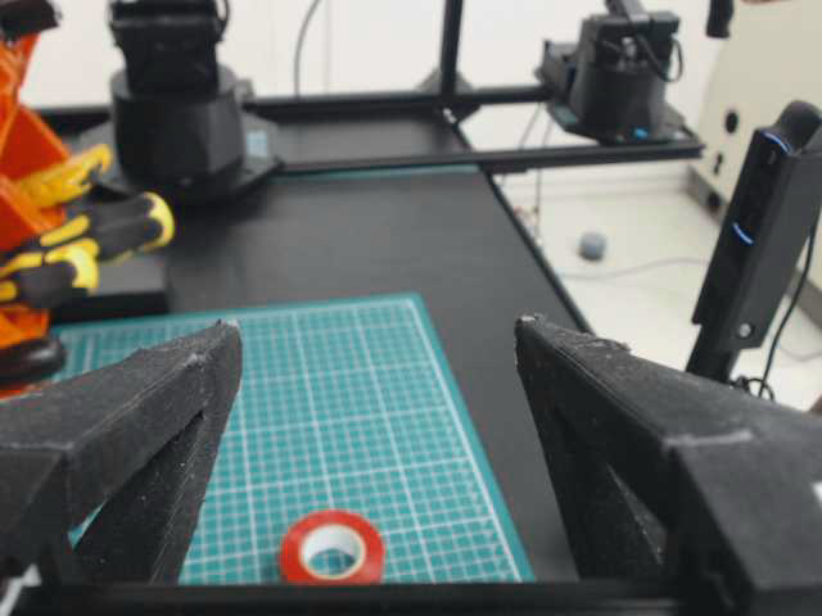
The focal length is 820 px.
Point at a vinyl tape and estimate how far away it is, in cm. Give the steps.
Pixel: (332, 548)
Endpoints: (280, 547), (384, 547)
Size in the image = 384 − 280 = 104 px
Real size ≈ 5.9 cm
Depth = focal length × real size ÷ size in the image = 820 × 5.9 ÷ 104 = 46.5 cm
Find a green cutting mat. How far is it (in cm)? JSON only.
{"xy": [348, 386], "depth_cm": 60.1}
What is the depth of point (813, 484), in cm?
9.0
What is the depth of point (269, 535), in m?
0.49
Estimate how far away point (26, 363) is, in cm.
35.4
